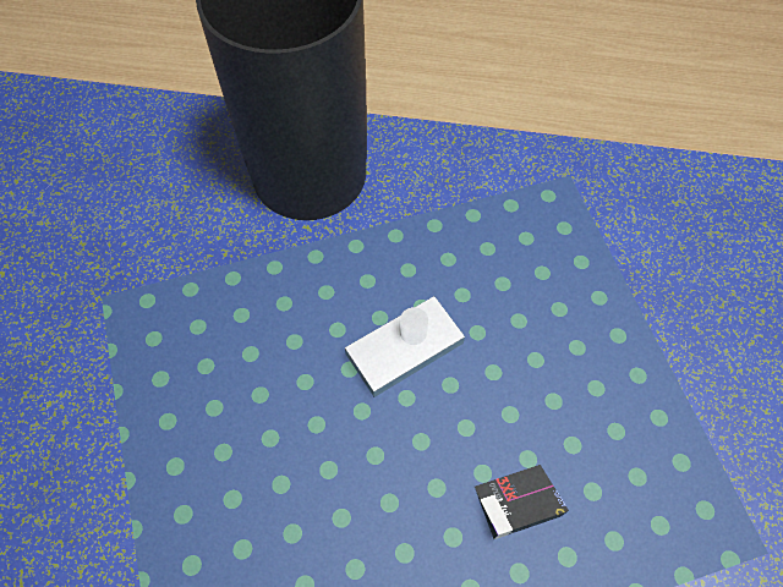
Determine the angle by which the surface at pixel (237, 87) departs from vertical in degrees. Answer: 0
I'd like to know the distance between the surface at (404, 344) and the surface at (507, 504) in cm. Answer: 17.6
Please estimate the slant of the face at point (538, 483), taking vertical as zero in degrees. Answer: 61
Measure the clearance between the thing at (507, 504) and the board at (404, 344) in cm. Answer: 12.0
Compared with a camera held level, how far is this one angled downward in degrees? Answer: 63
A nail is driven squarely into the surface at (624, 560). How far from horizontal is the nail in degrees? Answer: 90
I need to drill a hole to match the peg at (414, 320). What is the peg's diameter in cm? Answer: 2.7
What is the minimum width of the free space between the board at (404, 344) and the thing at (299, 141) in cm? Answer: 14.8
